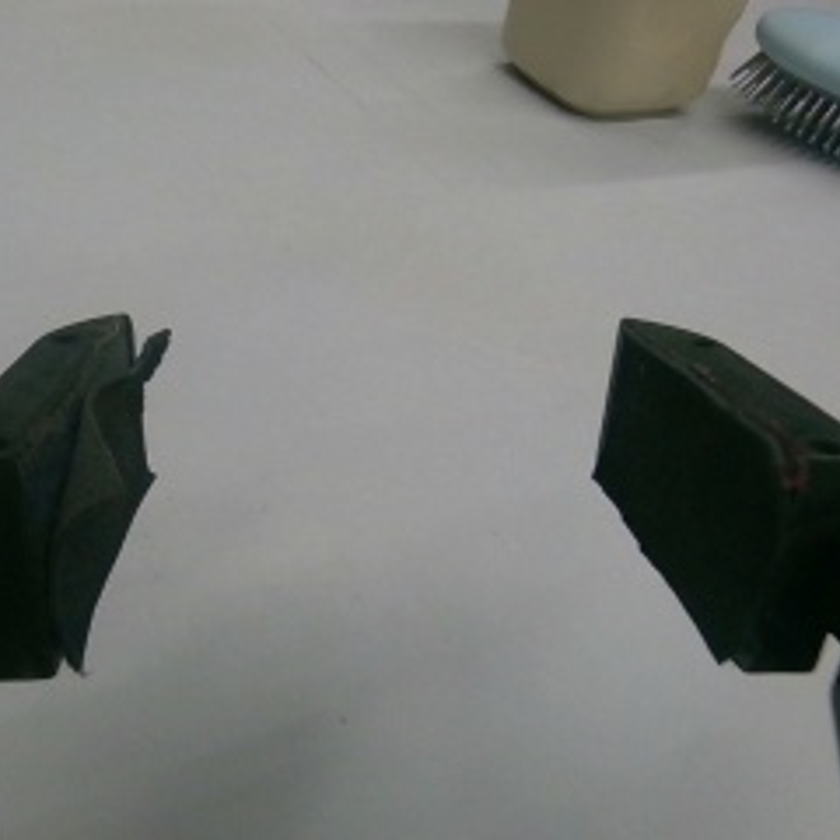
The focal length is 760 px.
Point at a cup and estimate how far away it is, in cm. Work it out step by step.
Position in the image: (617, 50)
Edges: (509, 59), (719, 59)
Apparent size = 719 − 509 = 210 px
True size ≈ 9.1 cm
Depth = focal length × true size / apparent size = 760 × 9.1 / 210 = 32.9 cm
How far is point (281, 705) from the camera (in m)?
0.132
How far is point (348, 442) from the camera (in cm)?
18.0
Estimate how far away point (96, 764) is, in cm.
12.1
